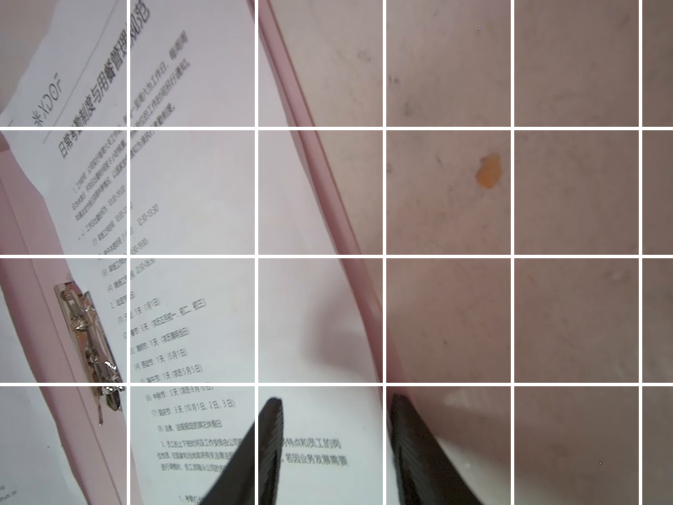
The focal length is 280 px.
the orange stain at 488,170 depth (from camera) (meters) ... 0.072
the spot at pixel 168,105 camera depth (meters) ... 0.120
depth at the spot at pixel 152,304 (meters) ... 0.152
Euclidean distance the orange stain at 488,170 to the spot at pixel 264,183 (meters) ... 0.073
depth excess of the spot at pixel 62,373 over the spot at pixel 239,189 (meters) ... 0.113
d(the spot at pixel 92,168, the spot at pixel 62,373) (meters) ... 0.171
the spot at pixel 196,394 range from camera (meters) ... 0.148
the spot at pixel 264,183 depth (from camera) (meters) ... 0.104
